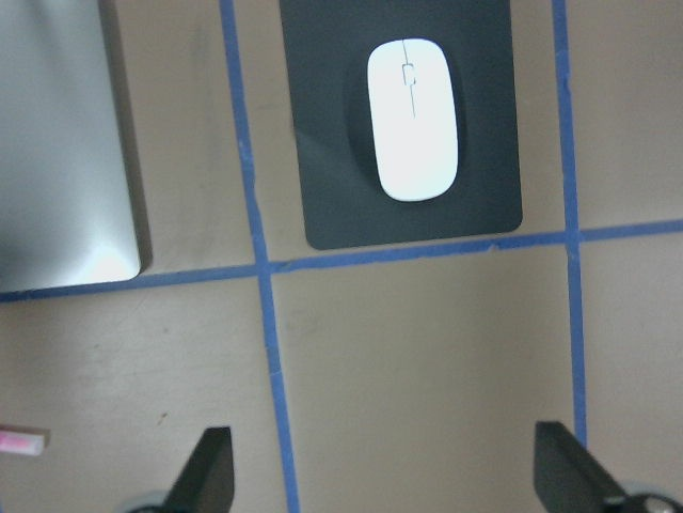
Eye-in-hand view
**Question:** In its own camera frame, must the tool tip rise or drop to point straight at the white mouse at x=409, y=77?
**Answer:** Up.

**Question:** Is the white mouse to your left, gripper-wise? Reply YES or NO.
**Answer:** NO.

